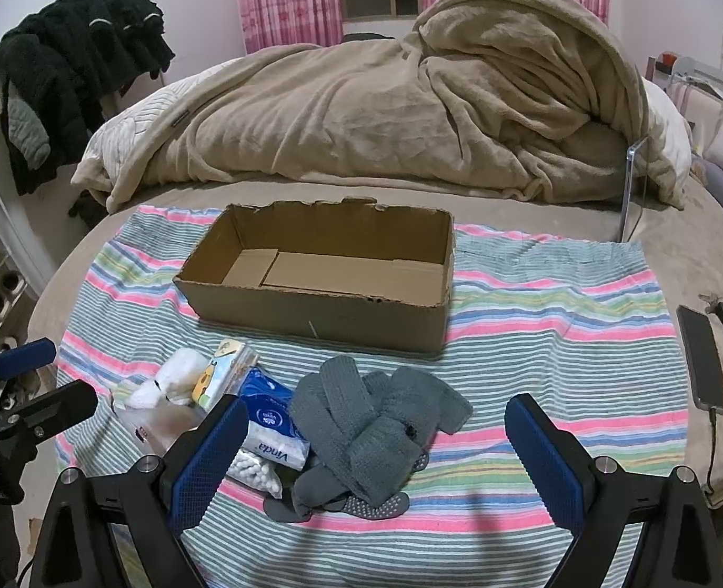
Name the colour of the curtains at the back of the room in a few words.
Pink
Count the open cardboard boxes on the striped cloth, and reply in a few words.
One box
How far does the camera sit from the orange cartoon animal located at [226, 372]?
23.3 centimetres
So how far away from us is the point at [440, 199] in this picture?
50.0 centimetres
is the crumpled beige blanket located at [381, 117] more distant from the lens than the point at [177, 291]
(Y/N)
Y
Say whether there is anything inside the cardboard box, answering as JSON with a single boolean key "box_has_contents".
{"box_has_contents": false}
